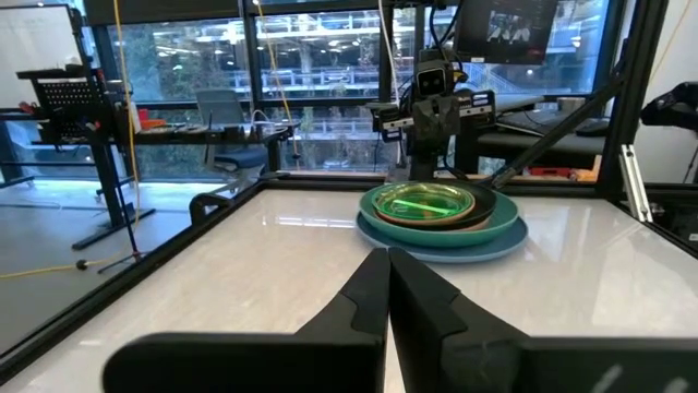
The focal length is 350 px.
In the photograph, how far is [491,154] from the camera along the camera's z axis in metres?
0.99

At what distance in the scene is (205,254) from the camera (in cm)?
49.9

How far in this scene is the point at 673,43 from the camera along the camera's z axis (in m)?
2.49

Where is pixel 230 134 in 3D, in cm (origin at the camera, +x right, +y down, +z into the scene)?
(-68.3, -36.9, 198.3)

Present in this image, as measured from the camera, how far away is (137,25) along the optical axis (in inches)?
130.84

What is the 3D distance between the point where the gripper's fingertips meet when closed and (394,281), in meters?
0.03

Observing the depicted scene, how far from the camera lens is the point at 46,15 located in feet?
7.67

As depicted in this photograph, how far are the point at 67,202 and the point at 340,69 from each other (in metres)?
2.79

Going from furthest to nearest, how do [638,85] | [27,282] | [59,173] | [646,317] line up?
[59,173] > [27,282] > [638,85] > [646,317]

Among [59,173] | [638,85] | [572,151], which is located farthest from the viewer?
[59,173]

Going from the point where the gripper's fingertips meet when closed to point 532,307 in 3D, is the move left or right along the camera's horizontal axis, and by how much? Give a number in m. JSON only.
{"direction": "right", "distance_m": 0.184}

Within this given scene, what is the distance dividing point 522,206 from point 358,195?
314mm

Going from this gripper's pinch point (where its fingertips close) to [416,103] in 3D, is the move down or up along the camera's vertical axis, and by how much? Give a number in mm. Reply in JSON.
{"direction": "up", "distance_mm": 172}

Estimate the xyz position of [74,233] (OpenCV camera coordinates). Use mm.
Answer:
(-2080, 244, 2620)

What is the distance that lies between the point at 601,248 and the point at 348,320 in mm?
559

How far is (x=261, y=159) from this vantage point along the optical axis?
2900 mm

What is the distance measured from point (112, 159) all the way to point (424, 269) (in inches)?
117.56

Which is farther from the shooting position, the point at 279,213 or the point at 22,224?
the point at 22,224

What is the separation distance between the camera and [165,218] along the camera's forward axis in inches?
111.81

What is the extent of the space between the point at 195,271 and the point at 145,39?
3.77m

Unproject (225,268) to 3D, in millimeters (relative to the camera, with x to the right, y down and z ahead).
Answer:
(-168, 89, 465)

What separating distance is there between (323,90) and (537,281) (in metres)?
3.08

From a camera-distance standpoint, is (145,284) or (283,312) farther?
(145,284)

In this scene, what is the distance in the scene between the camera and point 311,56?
317.6cm

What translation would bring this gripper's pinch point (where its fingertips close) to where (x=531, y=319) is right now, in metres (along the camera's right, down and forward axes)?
(0.173, 0.102, 0.248)

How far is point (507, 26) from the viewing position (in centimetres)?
103.8

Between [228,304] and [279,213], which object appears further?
[279,213]
